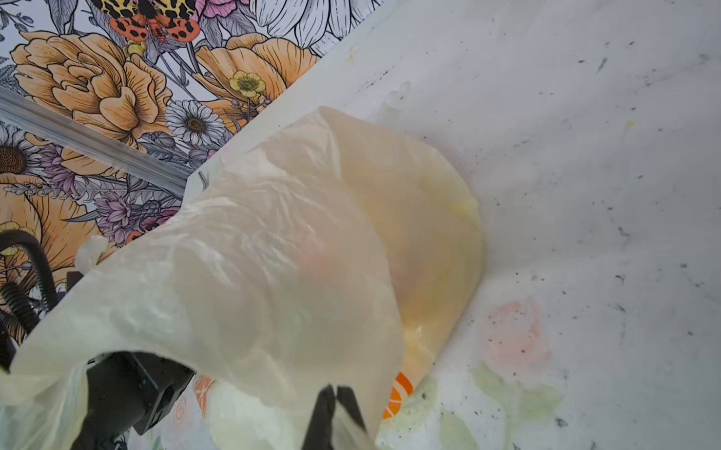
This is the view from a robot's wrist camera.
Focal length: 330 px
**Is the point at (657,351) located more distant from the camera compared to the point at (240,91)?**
no

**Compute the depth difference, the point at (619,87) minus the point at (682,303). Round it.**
Depth difference is 5 centimetres.

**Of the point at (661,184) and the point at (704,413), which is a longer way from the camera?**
My answer is the point at (661,184).

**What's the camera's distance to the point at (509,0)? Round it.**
Close to 32 centimetres.

